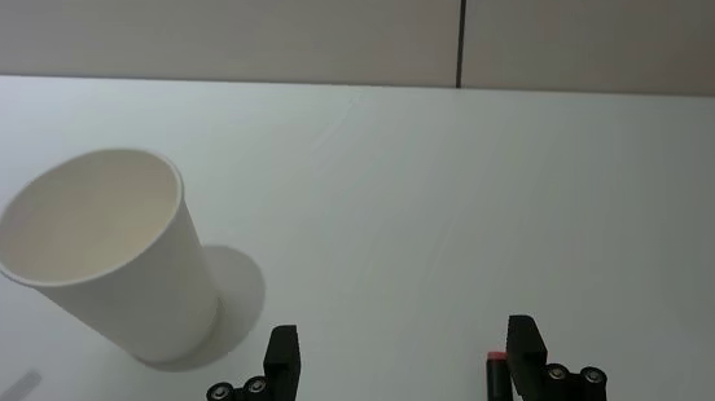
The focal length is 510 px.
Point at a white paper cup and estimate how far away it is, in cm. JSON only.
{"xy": [106, 251], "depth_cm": 29.8}
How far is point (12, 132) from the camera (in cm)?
46.7
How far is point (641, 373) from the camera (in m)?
0.313
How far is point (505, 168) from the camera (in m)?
0.421
